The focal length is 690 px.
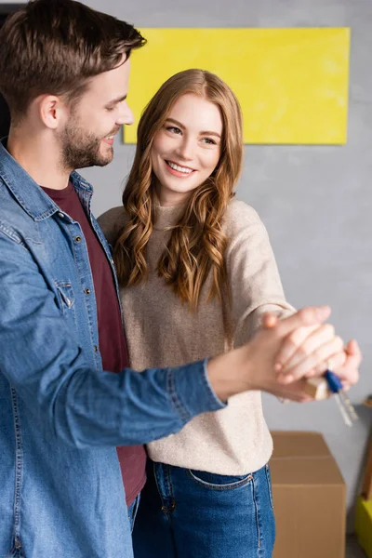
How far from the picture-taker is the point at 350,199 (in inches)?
105

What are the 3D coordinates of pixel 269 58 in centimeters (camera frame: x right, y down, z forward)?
(31, -81, 253)

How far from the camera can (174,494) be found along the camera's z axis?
144 cm

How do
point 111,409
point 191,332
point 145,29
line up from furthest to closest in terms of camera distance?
1. point 145,29
2. point 191,332
3. point 111,409

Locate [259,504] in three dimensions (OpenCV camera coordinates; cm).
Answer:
(15, 47, 143)

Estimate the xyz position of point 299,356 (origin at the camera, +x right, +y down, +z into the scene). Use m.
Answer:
(0.15, 0.10, 0.89)

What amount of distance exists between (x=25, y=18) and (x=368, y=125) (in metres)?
1.74

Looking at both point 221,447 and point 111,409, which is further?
point 221,447

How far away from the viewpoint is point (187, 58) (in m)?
2.53

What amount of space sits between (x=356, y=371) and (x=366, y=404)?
190 cm

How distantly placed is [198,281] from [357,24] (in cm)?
159

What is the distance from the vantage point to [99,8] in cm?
255

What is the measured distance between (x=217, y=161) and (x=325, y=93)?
1236 millimetres

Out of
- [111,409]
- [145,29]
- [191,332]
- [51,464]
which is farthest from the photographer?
[145,29]

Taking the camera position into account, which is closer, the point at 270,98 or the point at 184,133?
the point at 184,133

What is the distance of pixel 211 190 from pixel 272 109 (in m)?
1.19

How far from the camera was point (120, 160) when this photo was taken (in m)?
2.66

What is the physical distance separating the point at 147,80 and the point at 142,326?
54.5 inches

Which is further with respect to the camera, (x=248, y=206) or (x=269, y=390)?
(x=248, y=206)

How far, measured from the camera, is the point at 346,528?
2939 mm

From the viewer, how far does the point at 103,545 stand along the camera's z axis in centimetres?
117

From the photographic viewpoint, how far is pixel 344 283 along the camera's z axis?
8.93ft

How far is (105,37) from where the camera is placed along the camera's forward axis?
115cm
